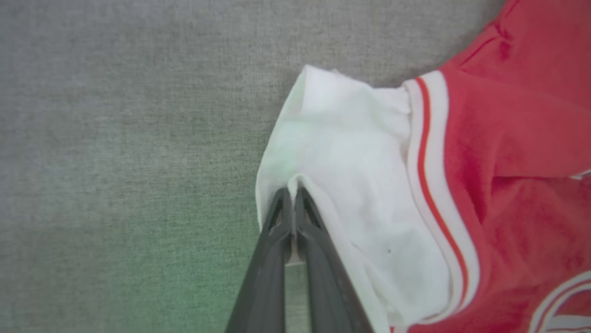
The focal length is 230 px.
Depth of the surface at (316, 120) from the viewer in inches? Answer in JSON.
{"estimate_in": 3.9}

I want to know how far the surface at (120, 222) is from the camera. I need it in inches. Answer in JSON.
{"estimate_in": 3.7}

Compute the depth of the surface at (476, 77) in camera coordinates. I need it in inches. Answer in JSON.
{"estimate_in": 4.2}

